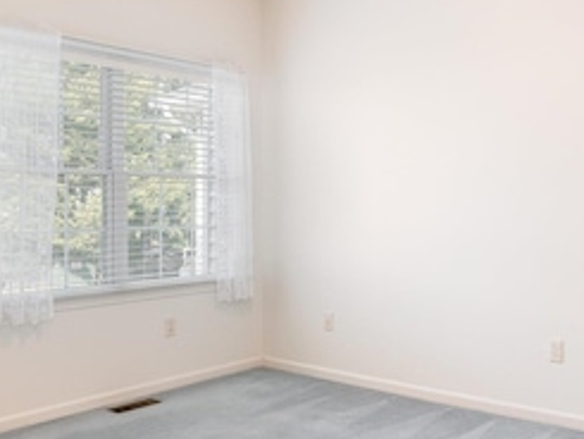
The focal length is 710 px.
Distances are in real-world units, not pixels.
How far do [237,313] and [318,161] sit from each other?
118 centimetres

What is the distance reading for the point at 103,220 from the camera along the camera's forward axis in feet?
14.2

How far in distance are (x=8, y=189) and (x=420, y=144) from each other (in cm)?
217

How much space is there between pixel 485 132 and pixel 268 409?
6.39ft

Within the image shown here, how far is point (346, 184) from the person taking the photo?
4528 mm

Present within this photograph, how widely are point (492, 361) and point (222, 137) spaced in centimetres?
227

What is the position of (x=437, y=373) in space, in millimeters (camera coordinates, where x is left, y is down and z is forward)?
(-859, 892, 4033)

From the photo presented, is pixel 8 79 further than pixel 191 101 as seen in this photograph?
No

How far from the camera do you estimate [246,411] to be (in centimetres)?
401

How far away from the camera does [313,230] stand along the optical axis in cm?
474

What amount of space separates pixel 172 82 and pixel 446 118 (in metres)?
1.75

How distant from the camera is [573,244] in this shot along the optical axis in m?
3.41

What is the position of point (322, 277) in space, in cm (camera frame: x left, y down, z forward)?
(-23, 38, 469)

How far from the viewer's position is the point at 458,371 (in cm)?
393

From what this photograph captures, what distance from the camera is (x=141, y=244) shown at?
449cm

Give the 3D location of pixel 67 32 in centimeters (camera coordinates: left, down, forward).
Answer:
(116, -101, 408)

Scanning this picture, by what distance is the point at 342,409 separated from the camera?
3966mm

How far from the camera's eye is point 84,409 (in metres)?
4.17

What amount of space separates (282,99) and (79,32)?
1351 mm

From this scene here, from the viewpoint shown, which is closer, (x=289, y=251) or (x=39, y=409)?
(x=39, y=409)
